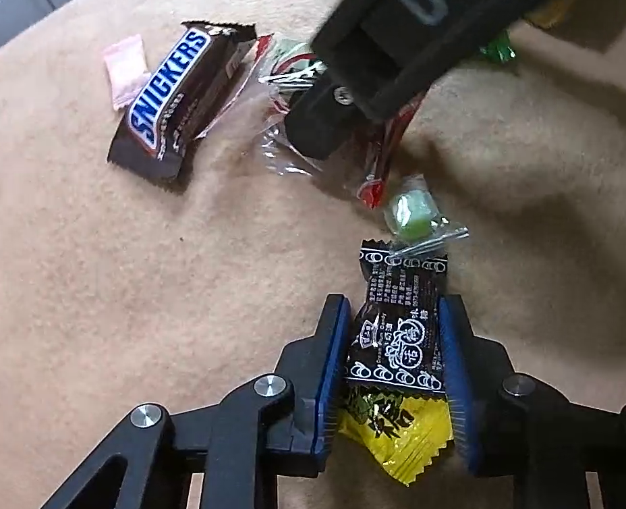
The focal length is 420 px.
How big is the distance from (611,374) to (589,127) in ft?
0.358

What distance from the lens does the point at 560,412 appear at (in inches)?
2.61

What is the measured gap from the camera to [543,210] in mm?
137

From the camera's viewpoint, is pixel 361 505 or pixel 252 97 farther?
pixel 252 97

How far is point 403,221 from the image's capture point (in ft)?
0.405

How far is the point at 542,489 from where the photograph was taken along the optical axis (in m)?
0.052

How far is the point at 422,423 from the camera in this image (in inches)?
4.26

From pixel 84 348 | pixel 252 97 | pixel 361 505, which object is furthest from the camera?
pixel 252 97

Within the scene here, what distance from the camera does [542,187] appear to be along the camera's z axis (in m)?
0.140

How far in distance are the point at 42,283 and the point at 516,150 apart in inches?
7.96

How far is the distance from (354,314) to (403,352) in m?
0.023

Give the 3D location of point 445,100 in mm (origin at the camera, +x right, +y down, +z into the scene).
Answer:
(54, -64, 158)

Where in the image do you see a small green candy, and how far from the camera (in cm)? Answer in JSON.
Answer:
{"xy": [413, 215], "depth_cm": 12.2}

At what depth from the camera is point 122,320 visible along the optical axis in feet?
0.453

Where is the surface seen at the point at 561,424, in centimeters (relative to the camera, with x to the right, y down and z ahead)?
(4.5, 3.4, 6.3)

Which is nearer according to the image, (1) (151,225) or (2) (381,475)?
(2) (381,475)

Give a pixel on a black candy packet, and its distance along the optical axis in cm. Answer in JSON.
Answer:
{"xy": [399, 333], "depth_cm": 11.5}

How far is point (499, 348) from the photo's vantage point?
3.61 inches

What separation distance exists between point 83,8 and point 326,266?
23.9cm

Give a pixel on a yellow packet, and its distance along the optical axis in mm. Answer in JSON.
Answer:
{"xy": [396, 427], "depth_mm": 110}
